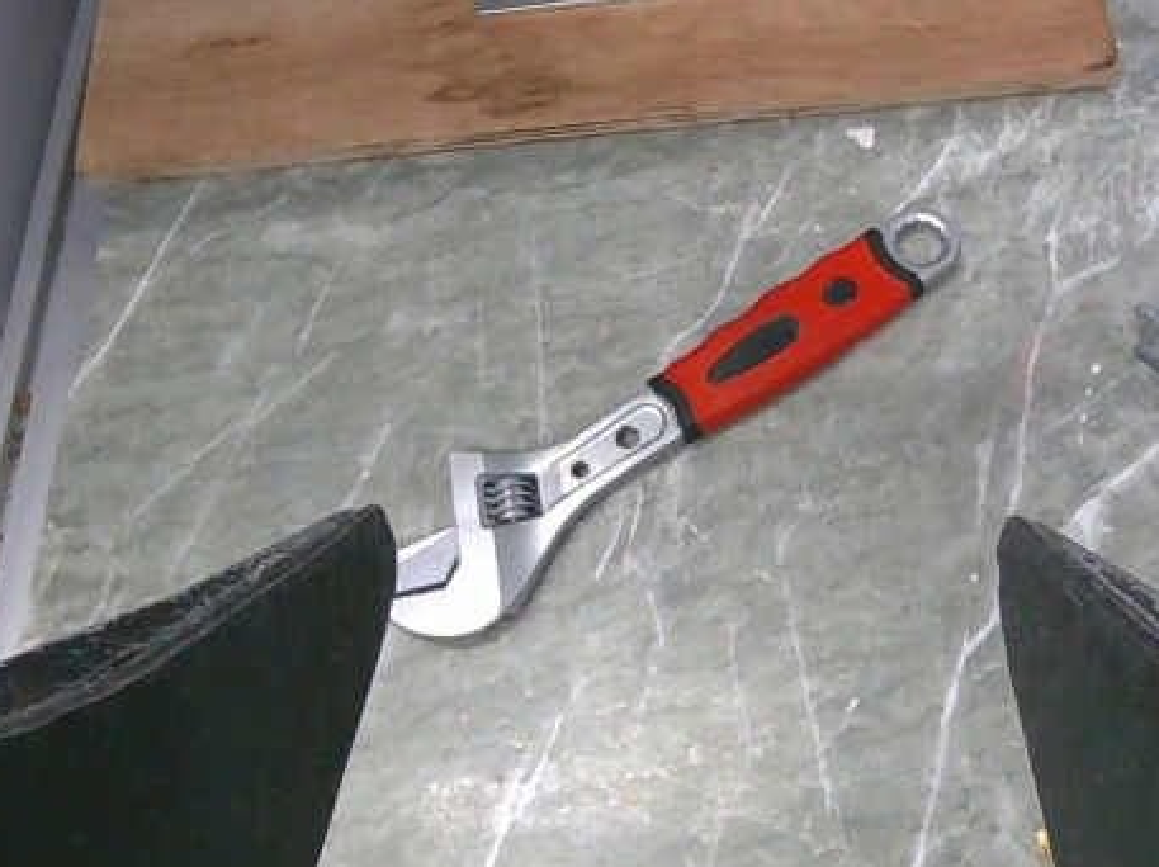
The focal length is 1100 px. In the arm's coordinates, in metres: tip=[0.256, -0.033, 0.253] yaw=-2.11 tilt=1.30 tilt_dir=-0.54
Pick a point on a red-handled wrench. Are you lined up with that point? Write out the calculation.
Red-handled wrench: pixel (526, 490)
Spot straight below the gripper: (735, 747)
Gap right in the image ≈ -0.076 m
Gap up in the image ≈ 0.088 m
Image right, in the arm's axes = (cos(yaw), sin(yaw)) = (cos(-2.11), sin(-2.11)) = (-0.513, -0.858)
Image up, in the arm's axes = (-sin(yaw), cos(yaw)) = (0.858, -0.513)
Move = gap right · image right + gap up · image up = -0.076 · (-0.513, -0.858) + 0.088 · (0.858, -0.513) = (0.114, 0.020) m
Target = tip + move = (0.256, -0.033) + (0.114, 0.020) = (0.370, -0.013) m
Length of the move = √(0.114² + 0.020²) = 0.116 m
Lined up (within 0.02 m)? 0.116 ≥ 0.02, so no
